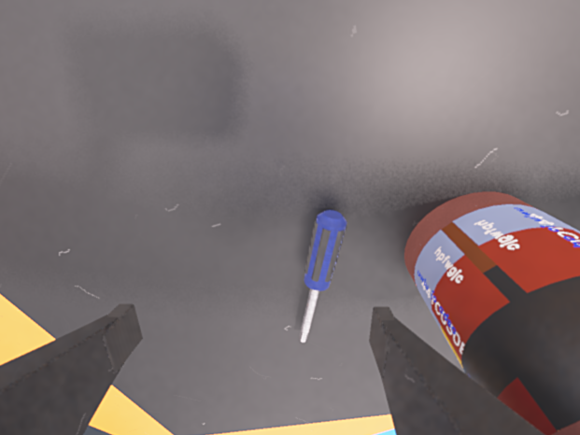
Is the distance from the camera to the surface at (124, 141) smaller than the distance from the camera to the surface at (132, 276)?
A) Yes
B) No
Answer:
A) Yes
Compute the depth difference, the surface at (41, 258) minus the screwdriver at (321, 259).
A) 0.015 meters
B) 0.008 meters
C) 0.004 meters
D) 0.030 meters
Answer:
D) 0.030 meters
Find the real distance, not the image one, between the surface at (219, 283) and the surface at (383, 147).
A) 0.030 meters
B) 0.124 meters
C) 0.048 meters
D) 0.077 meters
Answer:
B) 0.124 meters
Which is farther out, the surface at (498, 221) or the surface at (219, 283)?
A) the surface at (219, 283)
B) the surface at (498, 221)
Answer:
A) the surface at (219, 283)
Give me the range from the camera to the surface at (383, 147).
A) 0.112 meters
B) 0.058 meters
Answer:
A) 0.112 meters
